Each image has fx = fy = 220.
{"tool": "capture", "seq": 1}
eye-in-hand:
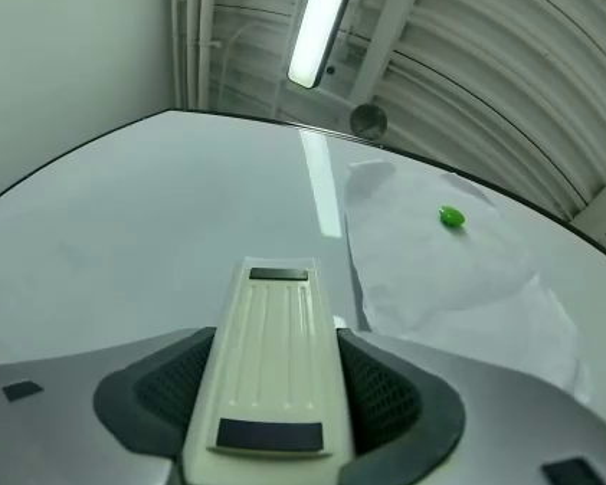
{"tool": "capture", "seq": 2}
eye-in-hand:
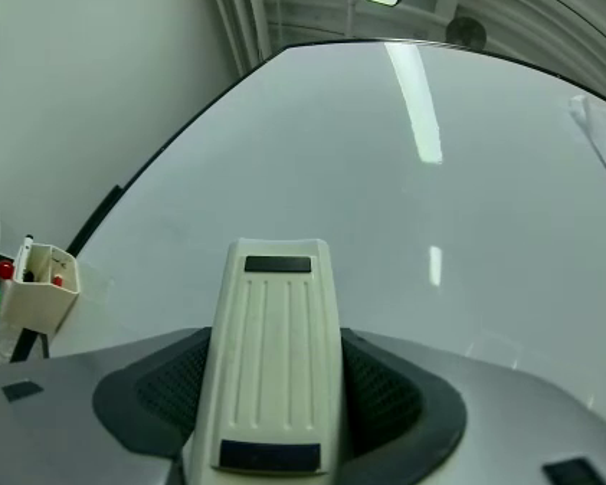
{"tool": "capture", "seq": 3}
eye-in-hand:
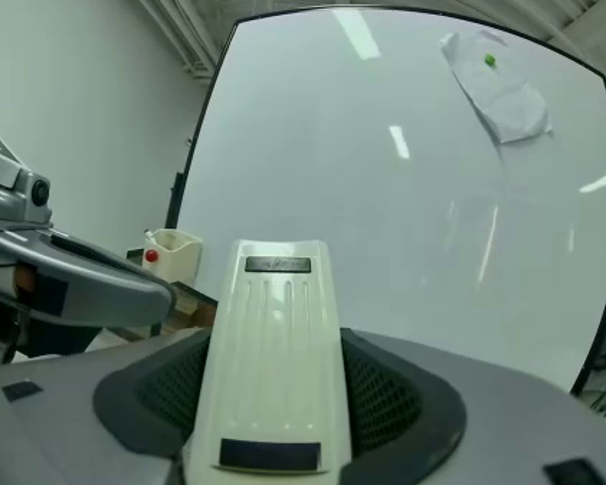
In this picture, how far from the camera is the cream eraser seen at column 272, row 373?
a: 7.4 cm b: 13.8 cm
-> a
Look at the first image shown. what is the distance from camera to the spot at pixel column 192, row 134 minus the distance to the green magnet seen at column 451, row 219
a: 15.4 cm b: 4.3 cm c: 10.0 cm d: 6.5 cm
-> a
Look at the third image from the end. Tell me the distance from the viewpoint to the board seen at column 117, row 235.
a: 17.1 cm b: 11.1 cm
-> a
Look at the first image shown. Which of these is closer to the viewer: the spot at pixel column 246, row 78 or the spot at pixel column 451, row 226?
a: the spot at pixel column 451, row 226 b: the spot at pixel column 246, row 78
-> a
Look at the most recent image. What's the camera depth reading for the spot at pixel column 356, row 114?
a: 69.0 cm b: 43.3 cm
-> b
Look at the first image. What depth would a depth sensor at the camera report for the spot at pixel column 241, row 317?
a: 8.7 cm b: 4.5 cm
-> a
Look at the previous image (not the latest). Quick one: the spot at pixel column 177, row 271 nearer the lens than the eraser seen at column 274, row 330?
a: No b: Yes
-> a
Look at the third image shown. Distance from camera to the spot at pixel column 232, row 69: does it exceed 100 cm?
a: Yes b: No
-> b
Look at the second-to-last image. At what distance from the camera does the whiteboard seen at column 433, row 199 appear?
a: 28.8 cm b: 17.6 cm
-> b
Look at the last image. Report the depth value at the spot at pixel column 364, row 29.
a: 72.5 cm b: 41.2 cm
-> b
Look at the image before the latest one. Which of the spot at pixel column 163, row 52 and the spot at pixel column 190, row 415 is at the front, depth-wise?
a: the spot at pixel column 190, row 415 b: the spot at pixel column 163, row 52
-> a
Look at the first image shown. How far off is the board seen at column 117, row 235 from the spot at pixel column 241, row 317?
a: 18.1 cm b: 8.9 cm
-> a
